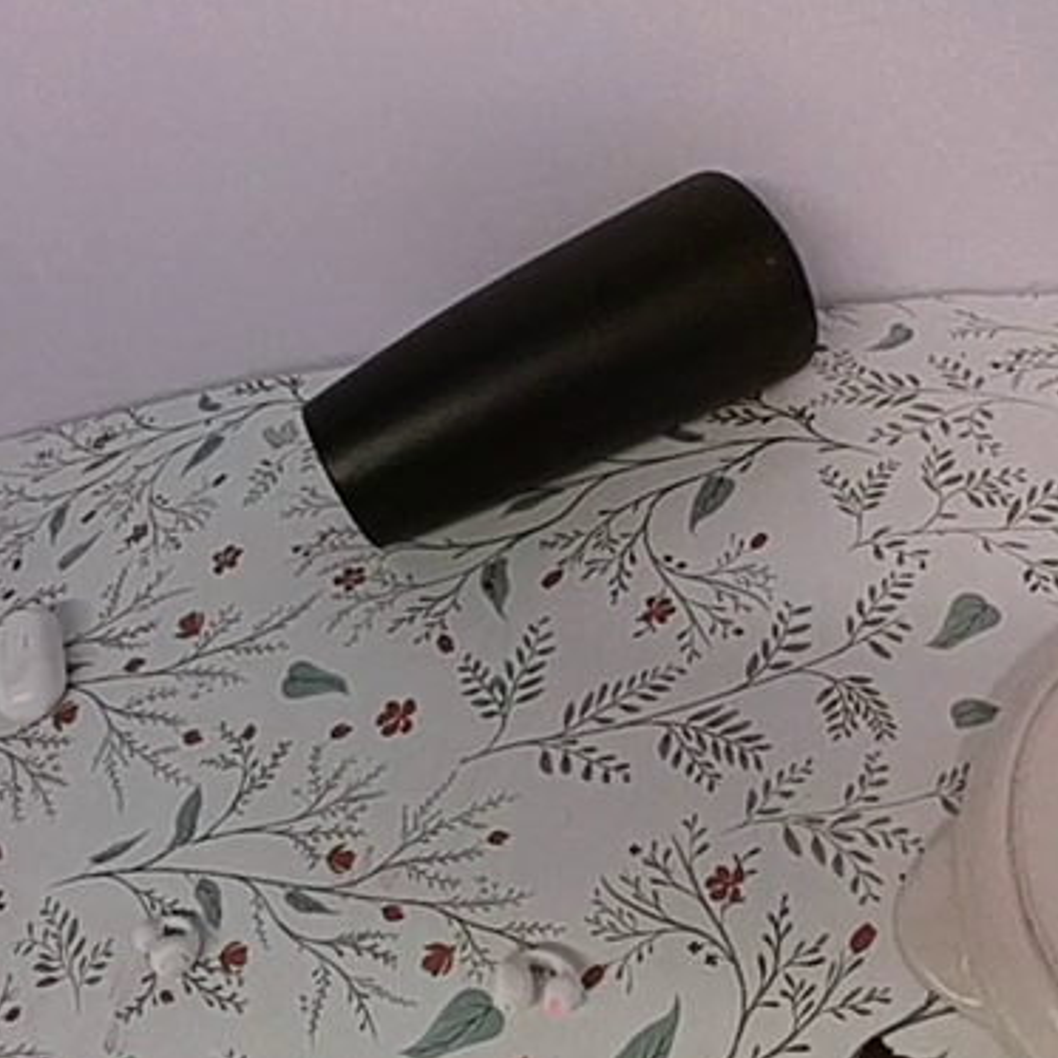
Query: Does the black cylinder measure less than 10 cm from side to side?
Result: Yes.
